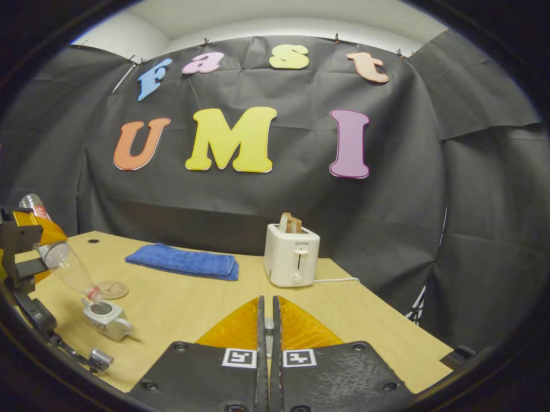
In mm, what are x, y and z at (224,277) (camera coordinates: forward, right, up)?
(485, -134, -211)

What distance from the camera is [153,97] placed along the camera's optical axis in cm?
72.7

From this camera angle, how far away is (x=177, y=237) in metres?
0.711

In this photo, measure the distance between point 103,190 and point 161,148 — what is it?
0.375m

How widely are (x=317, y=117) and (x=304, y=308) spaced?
2.280 ft

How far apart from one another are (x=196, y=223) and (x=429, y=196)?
3.013 ft

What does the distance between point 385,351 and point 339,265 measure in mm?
506

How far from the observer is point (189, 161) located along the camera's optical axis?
706 millimetres

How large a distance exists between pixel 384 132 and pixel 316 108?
0.902 ft

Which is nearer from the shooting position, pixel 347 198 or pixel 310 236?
pixel 310 236

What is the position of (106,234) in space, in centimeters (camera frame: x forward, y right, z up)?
(68.1, -79.0, -12.8)

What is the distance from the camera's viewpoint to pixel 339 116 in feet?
2.141

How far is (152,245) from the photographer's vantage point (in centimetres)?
59.5

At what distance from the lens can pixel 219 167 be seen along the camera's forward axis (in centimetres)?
69.9

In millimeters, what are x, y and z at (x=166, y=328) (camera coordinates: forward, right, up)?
(231, -178, -224)

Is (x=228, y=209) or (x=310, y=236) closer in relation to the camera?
(x=310, y=236)

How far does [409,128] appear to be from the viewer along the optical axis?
62.1 centimetres

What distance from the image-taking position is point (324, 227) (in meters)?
0.702

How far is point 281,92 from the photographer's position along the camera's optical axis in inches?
26.99

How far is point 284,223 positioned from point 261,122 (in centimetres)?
43.0

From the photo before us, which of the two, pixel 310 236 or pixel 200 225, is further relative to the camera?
pixel 200 225
